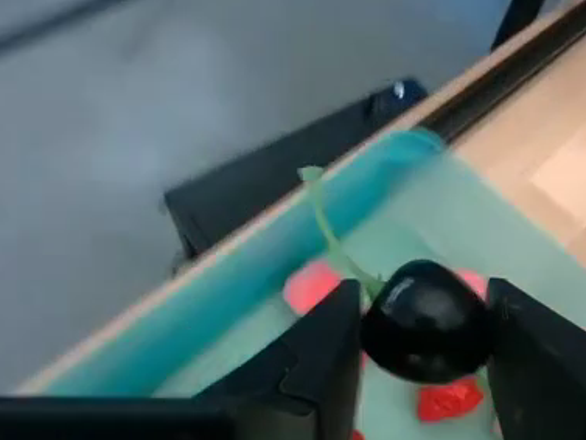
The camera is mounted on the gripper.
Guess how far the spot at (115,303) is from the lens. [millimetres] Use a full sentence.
From where the picture was taken, the spot at (115,303) is about 1165 mm away.

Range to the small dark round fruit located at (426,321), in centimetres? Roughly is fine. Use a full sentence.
Measured from the camera, the small dark round fruit located at (426,321) is 10 cm away.

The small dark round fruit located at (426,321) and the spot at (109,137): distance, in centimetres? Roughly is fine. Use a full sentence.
The direct distance between the small dark round fruit located at (426,321) and the spot at (109,137) works out to 142 cm.

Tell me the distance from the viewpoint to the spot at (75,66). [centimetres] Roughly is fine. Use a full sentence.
Along the camera's viewing axis, the spot at (75,66) is 152 cm out.

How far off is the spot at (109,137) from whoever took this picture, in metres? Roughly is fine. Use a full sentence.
The distance between the lens and the spot at (109,137) is 1.40 m.

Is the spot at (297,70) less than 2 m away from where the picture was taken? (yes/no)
Yes

